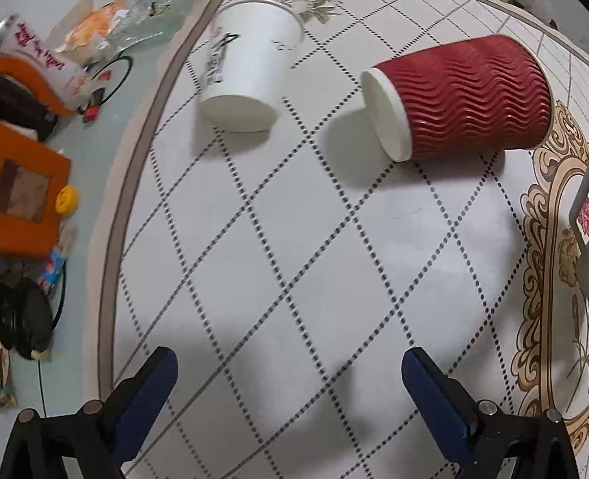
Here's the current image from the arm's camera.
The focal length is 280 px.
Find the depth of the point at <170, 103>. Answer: 212 millimeters
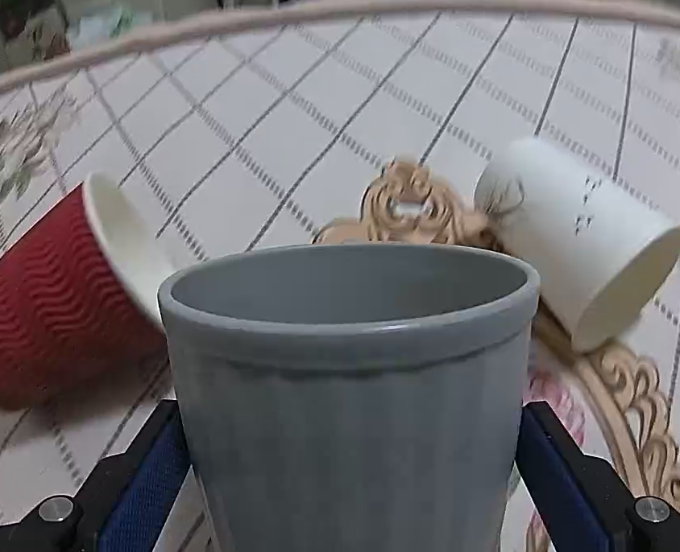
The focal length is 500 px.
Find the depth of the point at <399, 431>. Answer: 81 millimeters
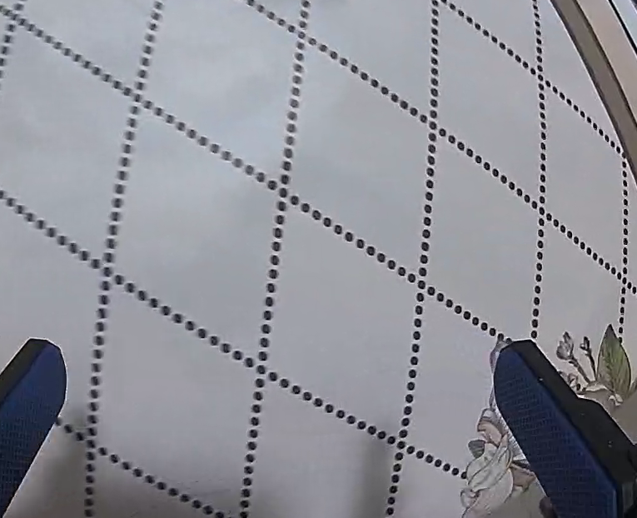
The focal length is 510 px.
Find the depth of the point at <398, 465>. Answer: 188 millimeters
